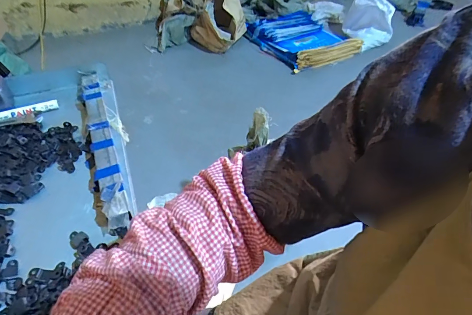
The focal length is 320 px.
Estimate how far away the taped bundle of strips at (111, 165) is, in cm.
48.2
